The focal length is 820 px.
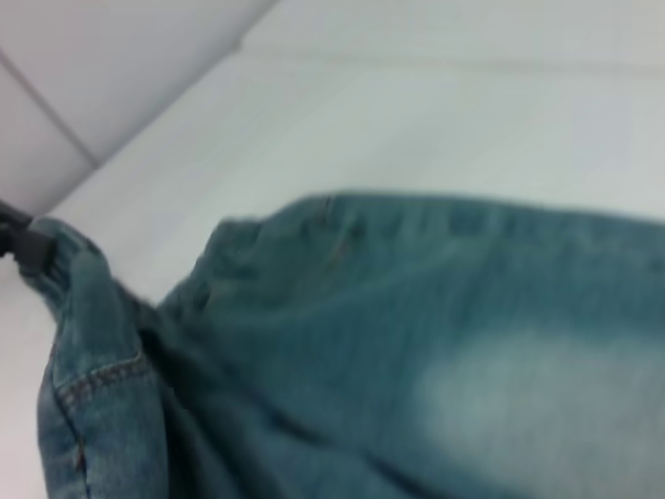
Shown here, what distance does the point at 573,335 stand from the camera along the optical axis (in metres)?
0.391

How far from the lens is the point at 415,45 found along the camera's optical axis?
702mm

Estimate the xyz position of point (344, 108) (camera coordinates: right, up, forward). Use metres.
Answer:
(0.010, 0.119, 0.690)

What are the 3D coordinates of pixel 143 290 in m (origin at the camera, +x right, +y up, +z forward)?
(-0.145, -0.031, 0.648)

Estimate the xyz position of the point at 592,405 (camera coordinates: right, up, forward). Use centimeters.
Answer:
(11.3, -6.8, 35.7)

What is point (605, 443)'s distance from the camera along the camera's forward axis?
1.117 ft

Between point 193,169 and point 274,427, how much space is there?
0.367m

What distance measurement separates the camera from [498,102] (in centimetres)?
57.4

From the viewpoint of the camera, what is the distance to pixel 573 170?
1.582 ft

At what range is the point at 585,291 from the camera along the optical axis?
0.406 meters

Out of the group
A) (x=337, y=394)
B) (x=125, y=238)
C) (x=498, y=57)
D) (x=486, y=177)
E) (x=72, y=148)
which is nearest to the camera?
(x=337, y=394)

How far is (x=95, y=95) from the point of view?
873 mm

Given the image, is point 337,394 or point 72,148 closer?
point 337,394

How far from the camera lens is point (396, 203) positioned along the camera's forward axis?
0.537 m

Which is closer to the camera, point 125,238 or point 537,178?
point 537,178

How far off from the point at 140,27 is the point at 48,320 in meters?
0.347

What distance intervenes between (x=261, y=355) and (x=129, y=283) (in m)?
0.208

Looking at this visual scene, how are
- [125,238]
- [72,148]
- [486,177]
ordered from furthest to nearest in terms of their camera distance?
[72,148], [125,238], [486,177]

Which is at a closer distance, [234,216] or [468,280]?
[468,280]

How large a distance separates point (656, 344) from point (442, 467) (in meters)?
0.110

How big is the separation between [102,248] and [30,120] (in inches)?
7.70

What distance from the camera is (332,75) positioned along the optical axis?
0.748 m

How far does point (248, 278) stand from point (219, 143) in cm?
23.7
